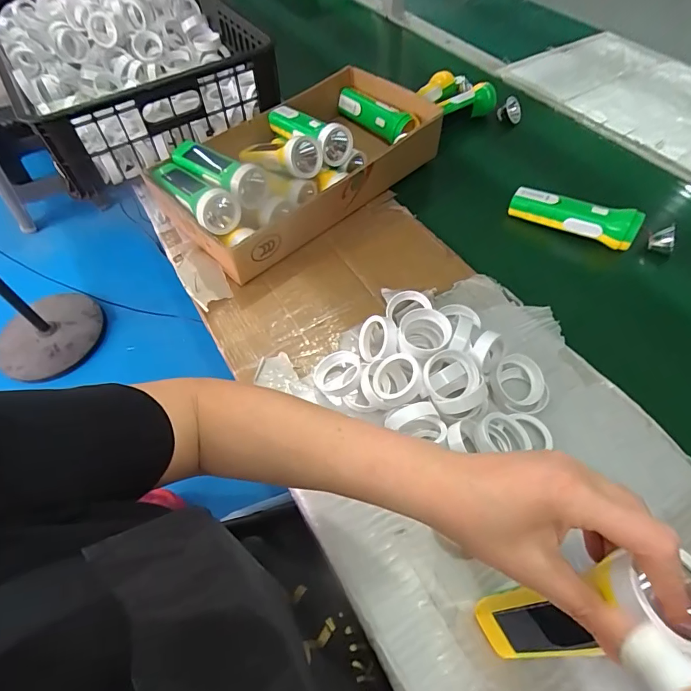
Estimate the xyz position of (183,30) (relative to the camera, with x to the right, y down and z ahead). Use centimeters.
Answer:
(-32.0, -61.9, 81.7)

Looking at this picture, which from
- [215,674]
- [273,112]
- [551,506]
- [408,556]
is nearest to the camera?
[215,674]

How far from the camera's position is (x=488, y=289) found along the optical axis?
21.15 inches

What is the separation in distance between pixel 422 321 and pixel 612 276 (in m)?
0.332

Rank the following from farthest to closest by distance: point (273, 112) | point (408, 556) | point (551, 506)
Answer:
point (273, 112) → point (408, 556) → point (551, 506)

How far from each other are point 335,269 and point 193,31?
64.1cm

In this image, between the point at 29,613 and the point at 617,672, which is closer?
the point at 29,613

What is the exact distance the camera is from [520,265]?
668mm

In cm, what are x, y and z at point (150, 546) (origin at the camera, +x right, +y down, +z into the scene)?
(-9.5, 9.9, 20.0)

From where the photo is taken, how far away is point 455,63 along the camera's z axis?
3.406 feet

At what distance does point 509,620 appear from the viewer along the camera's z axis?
0.311 m

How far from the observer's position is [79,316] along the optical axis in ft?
4.838

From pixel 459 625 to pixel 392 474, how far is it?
0.558 ft

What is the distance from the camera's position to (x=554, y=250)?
2.076ft

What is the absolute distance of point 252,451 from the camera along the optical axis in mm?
300

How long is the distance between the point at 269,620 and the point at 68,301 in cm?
158.9

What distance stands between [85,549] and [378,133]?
714mm

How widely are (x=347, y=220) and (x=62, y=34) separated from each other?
65.4 centimetres

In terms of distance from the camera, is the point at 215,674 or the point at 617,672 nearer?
the point at 215,674

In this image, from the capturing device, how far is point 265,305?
0.542 meters

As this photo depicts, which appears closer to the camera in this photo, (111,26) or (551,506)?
(551,506)

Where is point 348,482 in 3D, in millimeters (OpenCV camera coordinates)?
(2, 92, 280)

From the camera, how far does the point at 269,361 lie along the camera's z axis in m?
0.485
